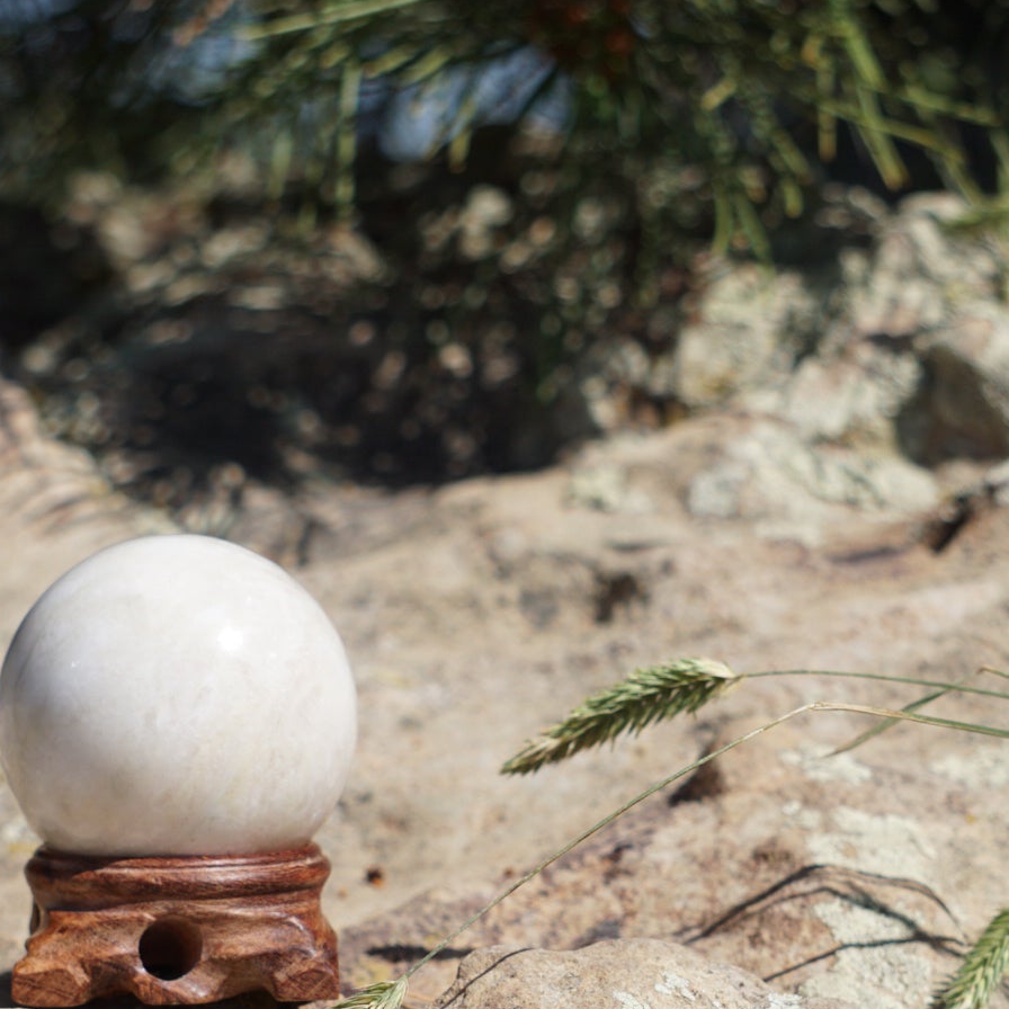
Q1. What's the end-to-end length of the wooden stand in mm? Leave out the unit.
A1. 47

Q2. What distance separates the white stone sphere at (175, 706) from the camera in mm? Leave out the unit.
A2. 334

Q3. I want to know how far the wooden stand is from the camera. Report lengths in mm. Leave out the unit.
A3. 347

